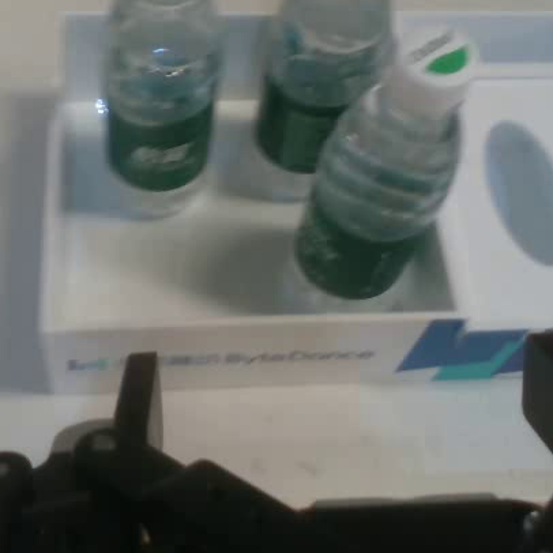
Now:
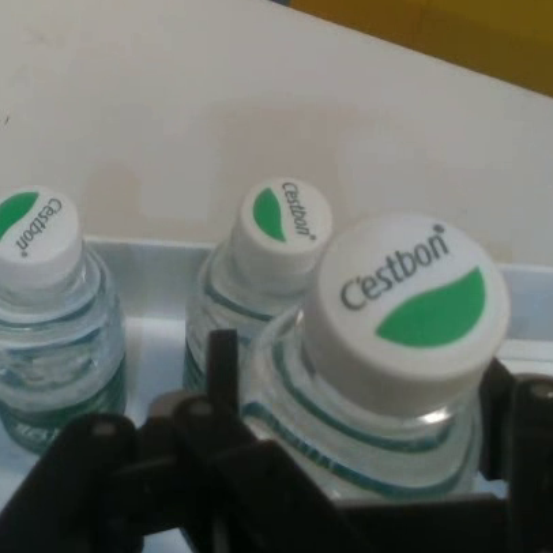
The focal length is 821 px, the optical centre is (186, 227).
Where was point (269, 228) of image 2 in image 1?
out of view
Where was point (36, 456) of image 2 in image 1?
[143, 193]
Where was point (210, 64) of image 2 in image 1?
out of view
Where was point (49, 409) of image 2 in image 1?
[169, 122]
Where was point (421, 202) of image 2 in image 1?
out of view
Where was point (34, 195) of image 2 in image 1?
out of view
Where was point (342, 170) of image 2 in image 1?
out of view
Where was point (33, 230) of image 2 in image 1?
out of view
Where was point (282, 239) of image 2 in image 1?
out of view
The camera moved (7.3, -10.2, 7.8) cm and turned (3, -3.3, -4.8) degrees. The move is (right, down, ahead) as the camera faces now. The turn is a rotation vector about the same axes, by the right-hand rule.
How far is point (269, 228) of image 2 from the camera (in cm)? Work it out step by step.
Match in image 1: out of view, so can't triangulate
Depth by eye ≈ 27.0 cm
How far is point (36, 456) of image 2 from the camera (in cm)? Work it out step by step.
Match in image 1: (143, 193)
Lens distortion: small
Without the rotation = (143, 193) rotated by (-3, 3.3, 4.8) degrees = (191, 234)
Disparity in y = 234 − 456 = -222 px
Pixels from centre = 234 − 227 = 7 px
Depth = (focal length × move down − pixels from centre × move ahead) / disparity = (821 × (-10.2) − 7 × 7.8) / (-222) = (-8374.2 − 54.6) / (-222) = -8428.8 / (-222) = 38.0 cm
